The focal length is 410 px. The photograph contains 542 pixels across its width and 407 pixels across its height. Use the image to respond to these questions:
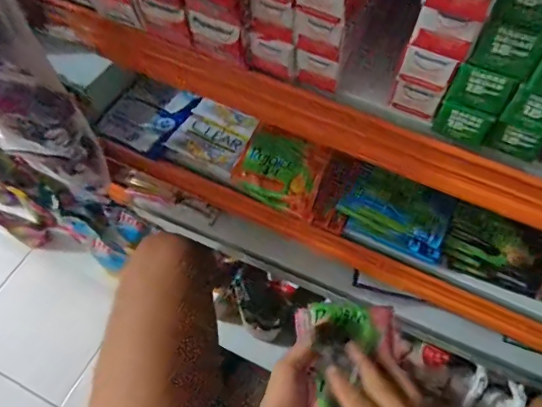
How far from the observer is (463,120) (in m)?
0.251

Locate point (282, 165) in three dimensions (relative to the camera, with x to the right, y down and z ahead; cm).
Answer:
(1.3, -4.0, 44.4)

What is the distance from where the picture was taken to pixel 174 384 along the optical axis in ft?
1.503

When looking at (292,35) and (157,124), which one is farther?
(157,124)

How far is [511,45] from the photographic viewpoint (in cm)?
20.5

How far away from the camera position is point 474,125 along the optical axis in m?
0.250

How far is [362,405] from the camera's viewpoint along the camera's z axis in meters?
0.335

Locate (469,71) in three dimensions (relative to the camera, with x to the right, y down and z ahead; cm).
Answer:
(11.1, -7.4, 22.8)

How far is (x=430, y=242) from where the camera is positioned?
402 millimetres

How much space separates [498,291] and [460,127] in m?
0.251

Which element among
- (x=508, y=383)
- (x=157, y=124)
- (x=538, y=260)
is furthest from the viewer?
(x=508, y=383)

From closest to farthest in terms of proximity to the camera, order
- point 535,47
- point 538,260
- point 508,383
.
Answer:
1. point 535,47
2. point 538,260
3. point 508,383

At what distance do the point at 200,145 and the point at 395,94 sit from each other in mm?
264

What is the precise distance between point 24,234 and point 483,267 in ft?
2.936

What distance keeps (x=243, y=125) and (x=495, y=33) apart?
1.086 feet

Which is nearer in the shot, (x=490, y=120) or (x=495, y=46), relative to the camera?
(x=495, y=46)

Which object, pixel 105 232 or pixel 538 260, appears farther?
pixel 105 232

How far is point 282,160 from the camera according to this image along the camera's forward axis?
44.4 cm

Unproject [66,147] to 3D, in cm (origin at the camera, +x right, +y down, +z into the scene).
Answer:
(-19.8, -5.4, 41.1)

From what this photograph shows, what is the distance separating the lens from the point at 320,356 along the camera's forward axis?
14.38 inches

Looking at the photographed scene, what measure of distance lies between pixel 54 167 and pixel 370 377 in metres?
0.390

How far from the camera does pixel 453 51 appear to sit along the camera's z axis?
0.736 ft

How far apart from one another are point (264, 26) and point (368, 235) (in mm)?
250
